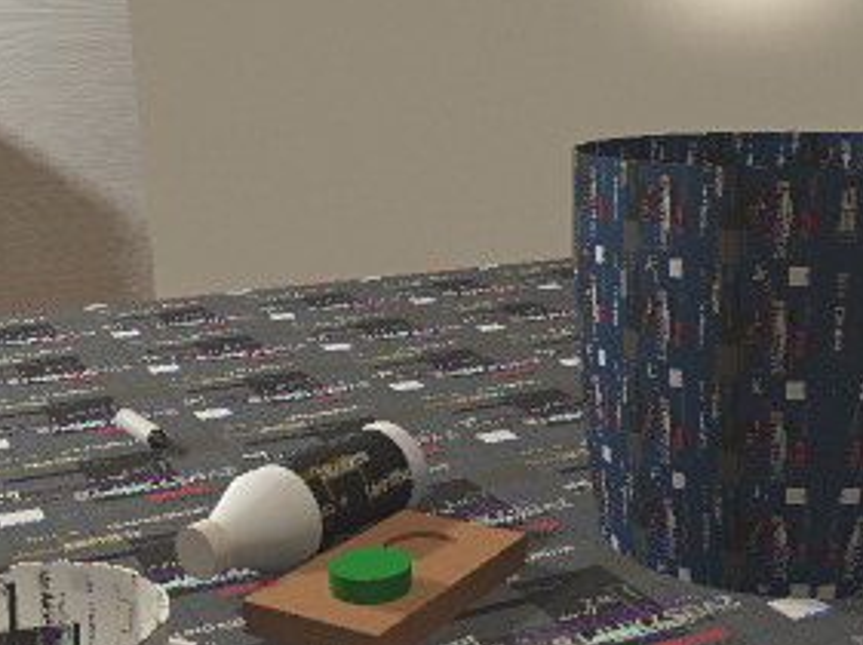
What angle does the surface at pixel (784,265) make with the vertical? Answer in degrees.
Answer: 1 deg
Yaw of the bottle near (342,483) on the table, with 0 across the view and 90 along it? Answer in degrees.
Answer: 54 deg
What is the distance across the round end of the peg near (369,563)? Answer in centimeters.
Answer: 4.2 centimeters
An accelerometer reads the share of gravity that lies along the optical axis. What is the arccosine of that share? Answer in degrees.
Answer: 78 deg
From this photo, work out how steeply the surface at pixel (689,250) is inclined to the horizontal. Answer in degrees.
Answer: 89 deg
